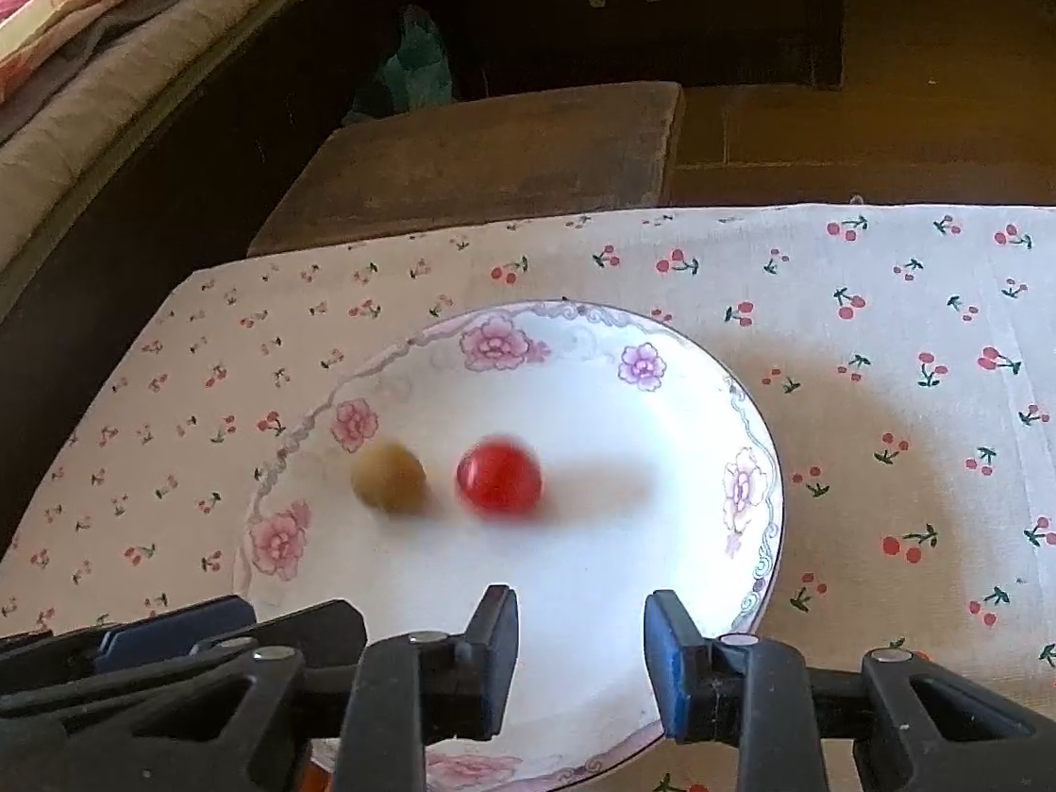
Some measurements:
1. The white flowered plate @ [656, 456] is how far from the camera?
23.9 cm.
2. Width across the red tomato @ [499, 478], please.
2.9 cm.
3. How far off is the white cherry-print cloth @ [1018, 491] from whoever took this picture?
20.4 cm.
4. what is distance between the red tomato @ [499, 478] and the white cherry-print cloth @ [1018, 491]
17.7 cm.
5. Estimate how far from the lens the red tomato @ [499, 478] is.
23.2 cm.
